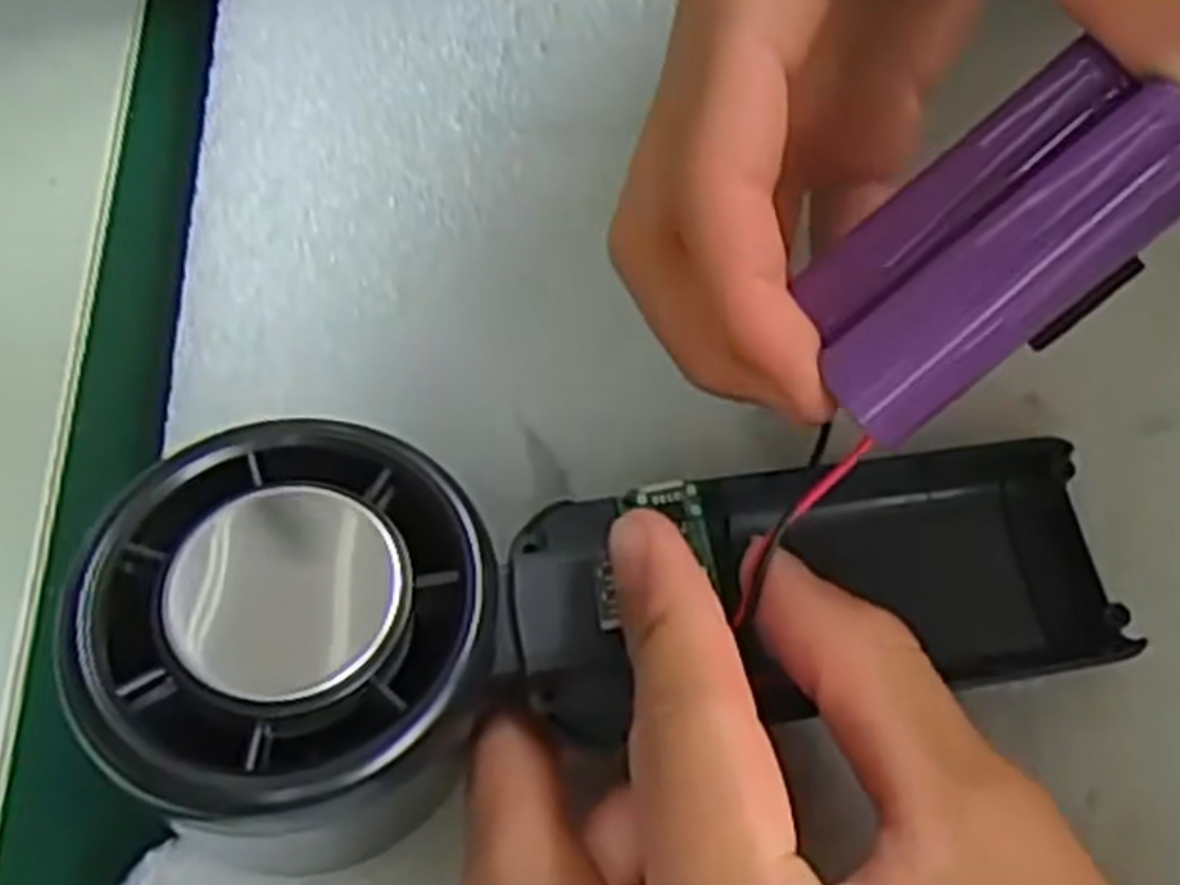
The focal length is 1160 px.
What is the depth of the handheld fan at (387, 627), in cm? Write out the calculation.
Opposite edges: (64, 716), (1071, 449)
Physical size ≈ 16.5 cm
Size in pixels = √((1071 - 64)² + (716 - 449)²) = 1042 px
Depth = focal length · physical size / size in pixels = 1160 · 16.5 / 1042 = 18.4 cm
